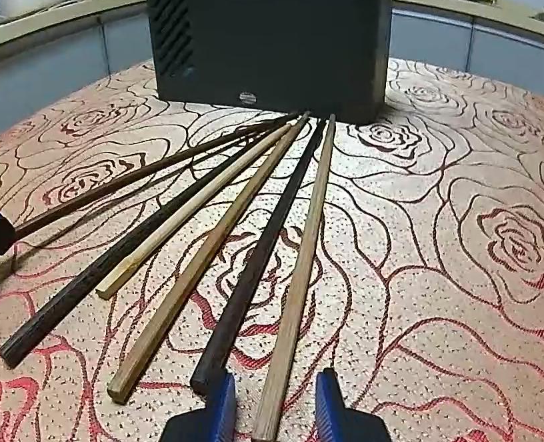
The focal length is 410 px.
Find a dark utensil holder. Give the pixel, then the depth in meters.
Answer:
(273, 40), 0.307 meters

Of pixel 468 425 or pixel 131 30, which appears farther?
pixel 131 30

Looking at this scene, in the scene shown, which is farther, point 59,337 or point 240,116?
point 240,116

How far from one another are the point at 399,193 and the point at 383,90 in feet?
0.52

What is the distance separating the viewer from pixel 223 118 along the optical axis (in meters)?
0.33

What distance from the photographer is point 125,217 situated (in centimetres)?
21.2

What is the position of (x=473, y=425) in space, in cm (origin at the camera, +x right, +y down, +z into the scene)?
(6.7, 6.4, 11.0)

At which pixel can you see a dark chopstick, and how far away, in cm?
(253, 273), 17.0 cm

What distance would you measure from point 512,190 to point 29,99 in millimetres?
860

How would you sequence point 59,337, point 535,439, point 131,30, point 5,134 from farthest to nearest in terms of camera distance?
point 131,30, point 5,134, point 59,337, point 535,439

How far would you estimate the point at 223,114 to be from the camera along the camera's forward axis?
0.34m

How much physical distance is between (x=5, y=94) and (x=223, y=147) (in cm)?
66.4

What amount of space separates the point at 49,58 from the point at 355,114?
74.7 centimetres

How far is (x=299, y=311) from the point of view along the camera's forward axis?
153 mm

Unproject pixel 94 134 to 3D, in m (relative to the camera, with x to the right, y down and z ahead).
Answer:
(-0.150, -0.078, 0.323)

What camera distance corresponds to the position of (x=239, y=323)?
14.9cm

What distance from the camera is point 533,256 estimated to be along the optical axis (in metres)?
0.18

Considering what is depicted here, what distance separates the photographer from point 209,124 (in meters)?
0.32

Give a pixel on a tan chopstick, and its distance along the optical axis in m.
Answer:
(299,280), 0.166 m

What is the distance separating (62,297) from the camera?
155 mm
